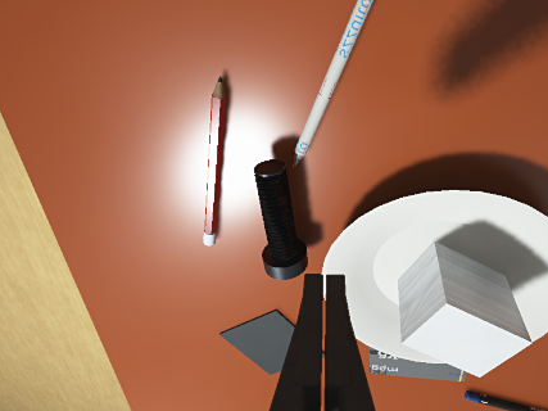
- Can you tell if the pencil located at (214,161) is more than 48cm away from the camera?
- Nope
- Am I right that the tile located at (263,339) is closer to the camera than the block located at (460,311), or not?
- Nope
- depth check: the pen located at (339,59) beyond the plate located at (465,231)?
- Nope
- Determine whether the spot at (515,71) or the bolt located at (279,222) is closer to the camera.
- The spot at (515,71)
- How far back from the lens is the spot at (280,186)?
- 8.1in
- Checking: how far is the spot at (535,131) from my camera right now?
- 6.6in
